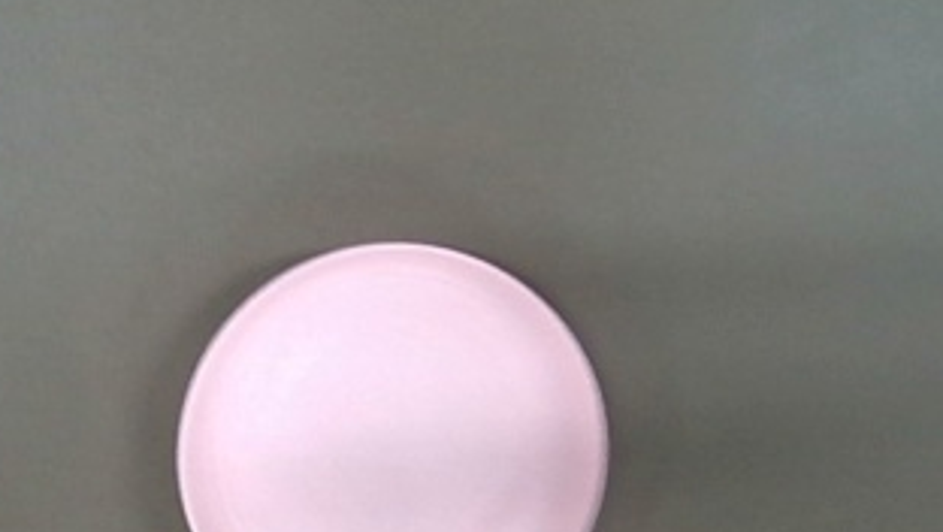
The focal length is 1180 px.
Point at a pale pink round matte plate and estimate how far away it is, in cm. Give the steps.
Location: (391, 418)
Opposite edges: (179, 454), (605, 454)
Size in the image = 605 − 179 = 426 px
Physical size ≈ 20.1 cm
Distance = focal length × physical size ÷ size in the image = 1180 × 20.1 ÷ 426 = 55.7 cm
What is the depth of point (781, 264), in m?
0.569
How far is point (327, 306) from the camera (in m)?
0.545
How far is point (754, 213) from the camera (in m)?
0.564
